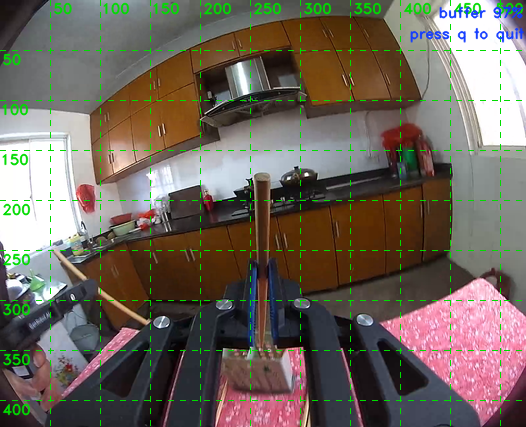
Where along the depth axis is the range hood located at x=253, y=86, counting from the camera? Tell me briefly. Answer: 1.44m.
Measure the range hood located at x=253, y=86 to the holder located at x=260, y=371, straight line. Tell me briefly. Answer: Around 1.77m.
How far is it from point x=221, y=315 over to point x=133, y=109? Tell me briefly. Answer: Approximately 2.28m.
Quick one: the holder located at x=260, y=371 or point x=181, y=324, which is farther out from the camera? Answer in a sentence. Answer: The holder located at x=260, y=371, it's more distant.
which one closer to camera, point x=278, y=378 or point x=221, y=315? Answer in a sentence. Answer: It looks like point x=221, y=315 is nearer.
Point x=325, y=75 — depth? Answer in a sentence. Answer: The depth is 1.30m.
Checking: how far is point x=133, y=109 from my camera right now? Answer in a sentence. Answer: It's about 1.58m away.
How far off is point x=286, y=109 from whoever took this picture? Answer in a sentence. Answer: I'd estimate 1.74m.
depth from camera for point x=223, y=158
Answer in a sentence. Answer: Point x=223, y=158 sits about 1.93m away.
